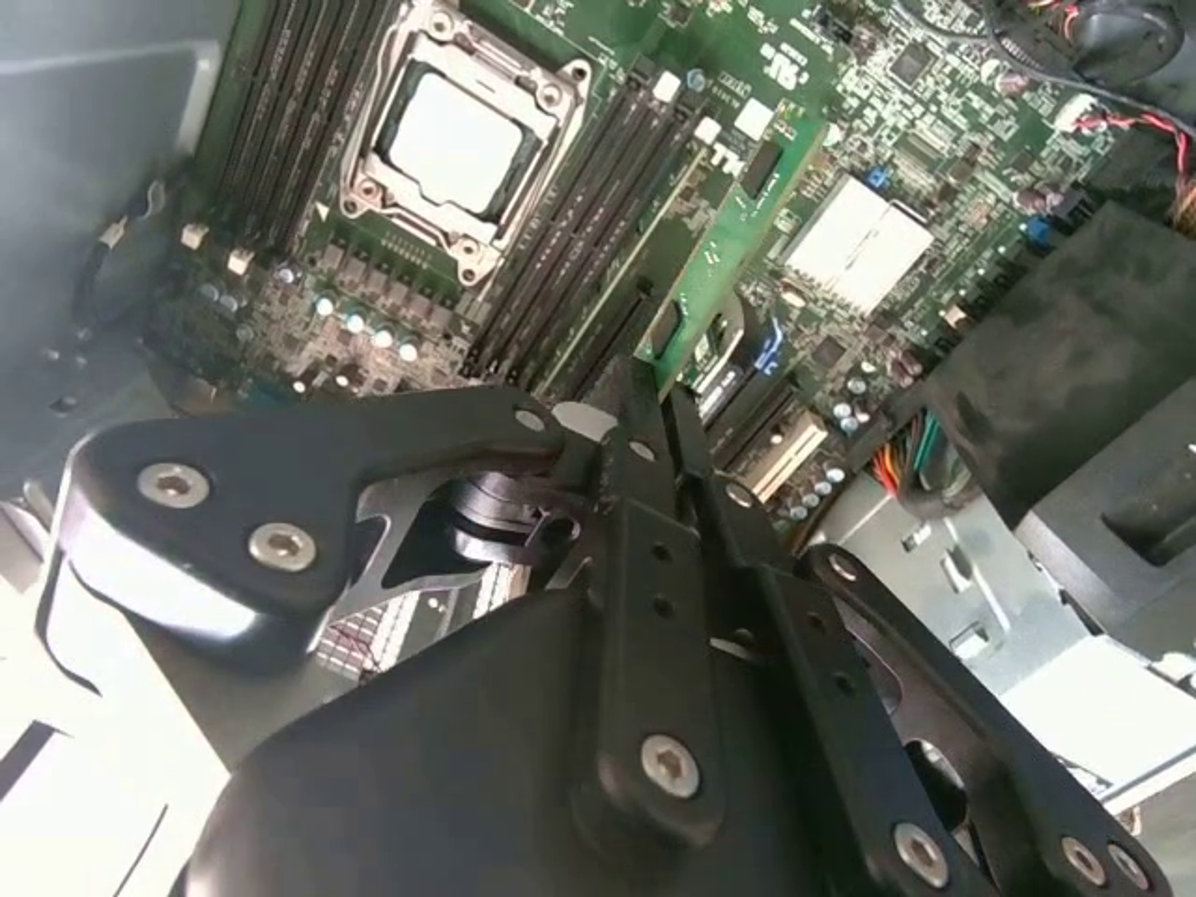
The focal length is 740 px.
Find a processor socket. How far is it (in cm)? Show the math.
Position in the image: (468, 129)
Endpoints: (419, 234), (500, 41)
Apparent size = sqrt((500 - 419)**2 + (234 - 41)**2) = 209 px
Real size ~ 8.1 cm
Depth = focal length * real size / apparent size = 740 * 8.1 / 209 = 28.7 cm
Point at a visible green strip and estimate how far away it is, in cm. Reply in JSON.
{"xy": [740, 225], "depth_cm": 16.1}
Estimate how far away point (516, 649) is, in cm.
8.1
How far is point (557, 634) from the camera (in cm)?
8.5
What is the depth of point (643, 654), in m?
0.077
